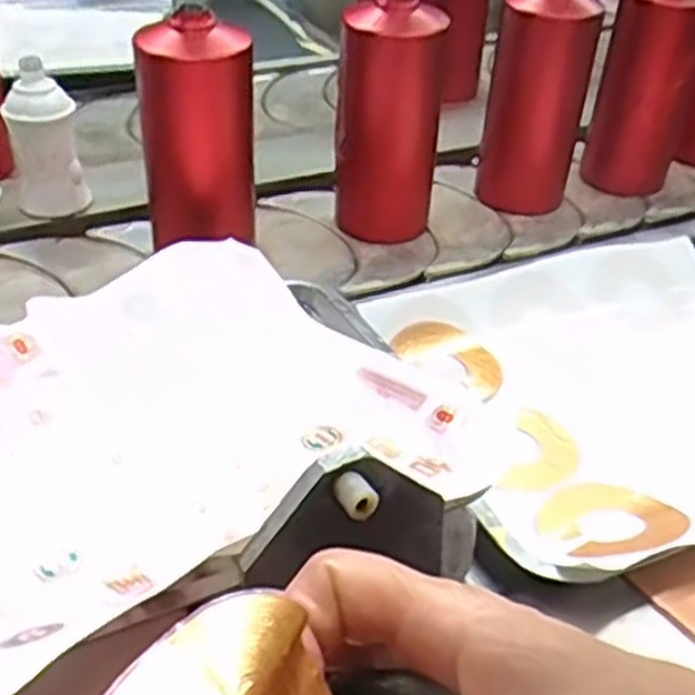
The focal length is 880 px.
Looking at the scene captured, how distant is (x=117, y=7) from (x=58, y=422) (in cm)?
85.3

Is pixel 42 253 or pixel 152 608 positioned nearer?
pixel 152 608

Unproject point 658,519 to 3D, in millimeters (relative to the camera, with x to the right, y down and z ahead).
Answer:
(180, 99, 504)

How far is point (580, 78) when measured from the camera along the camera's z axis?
0.748 metres

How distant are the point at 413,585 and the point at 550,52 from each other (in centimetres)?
60.8

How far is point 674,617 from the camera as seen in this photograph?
45.7 centimetres

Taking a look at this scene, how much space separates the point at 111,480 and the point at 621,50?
1.956 ft

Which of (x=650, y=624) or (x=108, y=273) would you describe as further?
(x=108, y=273)

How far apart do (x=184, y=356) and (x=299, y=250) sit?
207 mm

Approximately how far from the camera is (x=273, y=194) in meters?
0.838

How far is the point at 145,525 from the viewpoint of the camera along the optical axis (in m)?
0.448

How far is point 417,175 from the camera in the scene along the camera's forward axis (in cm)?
74.0

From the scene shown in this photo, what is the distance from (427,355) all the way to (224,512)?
9.47 inches

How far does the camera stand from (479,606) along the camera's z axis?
21.4 centimetres

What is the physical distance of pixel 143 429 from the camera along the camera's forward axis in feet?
1.705

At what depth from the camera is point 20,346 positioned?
0.552 m

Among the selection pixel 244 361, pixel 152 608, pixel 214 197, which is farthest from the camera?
pixel 214 197

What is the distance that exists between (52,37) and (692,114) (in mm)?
788

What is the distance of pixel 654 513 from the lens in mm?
508

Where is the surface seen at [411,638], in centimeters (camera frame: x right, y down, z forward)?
(1.6, 7.2, 21.6)

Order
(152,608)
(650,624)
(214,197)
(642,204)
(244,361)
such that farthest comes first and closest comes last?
(642,204) → (214,197) → (244,361) → (650,624) → (152,608)

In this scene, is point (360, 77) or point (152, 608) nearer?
point (152, 608)

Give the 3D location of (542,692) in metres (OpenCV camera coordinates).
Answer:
(0.045, 0.079, 0.200)
